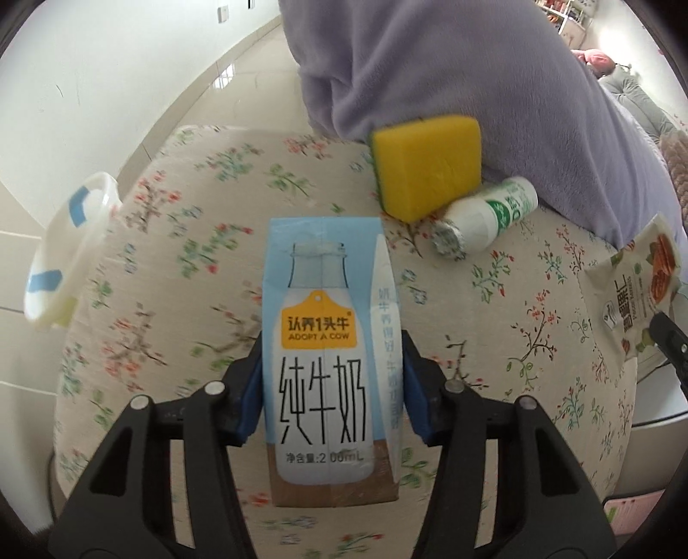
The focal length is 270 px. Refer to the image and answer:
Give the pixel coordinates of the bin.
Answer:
(65, 254)

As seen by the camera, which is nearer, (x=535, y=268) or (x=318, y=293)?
(x=318, y=293)

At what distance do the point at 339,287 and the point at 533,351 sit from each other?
6.54 inches

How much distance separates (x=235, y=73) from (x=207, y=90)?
0.609 ft

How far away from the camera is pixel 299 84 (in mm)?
832

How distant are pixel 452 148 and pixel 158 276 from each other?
0.212 meters

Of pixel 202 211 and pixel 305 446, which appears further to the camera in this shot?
pixel 202 211

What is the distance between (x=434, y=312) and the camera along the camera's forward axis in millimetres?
158

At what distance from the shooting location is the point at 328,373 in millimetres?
86

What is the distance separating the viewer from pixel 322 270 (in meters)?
0.102

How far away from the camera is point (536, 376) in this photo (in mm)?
143

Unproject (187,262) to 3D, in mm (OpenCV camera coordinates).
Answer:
(-96, -5, 157)

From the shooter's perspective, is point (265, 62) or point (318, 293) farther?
point (265, 62)

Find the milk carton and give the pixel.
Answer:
(327,357)

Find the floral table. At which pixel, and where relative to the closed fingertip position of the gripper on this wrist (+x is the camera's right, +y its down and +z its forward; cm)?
(172, 267), offset (-10.7, -3.7, 2.4)

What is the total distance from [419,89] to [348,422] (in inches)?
9.49

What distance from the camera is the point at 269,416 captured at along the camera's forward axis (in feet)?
0.261

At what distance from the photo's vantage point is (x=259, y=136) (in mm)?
210

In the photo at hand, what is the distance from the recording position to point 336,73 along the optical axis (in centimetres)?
21.5

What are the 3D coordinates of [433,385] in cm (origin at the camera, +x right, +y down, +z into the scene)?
(3.2, 3.7, 7.5)
